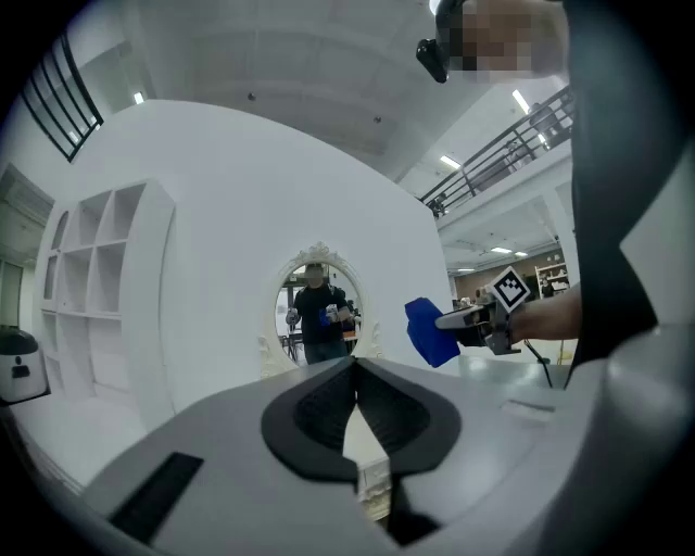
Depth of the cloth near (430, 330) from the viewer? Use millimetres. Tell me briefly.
Maybe 306 mm.
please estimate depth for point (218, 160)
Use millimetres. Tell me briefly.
About 747 mm from the camera.
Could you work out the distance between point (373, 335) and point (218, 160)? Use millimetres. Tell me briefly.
My estimate is 1461 mm.
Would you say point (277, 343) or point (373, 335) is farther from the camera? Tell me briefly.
The farther one is point (373, 335).
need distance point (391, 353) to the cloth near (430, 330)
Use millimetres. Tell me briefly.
That's roughly 699 mm.
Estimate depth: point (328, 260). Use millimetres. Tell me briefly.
It's about 854 mm away.
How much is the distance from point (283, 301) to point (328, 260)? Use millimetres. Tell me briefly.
Roughly 316 mm.
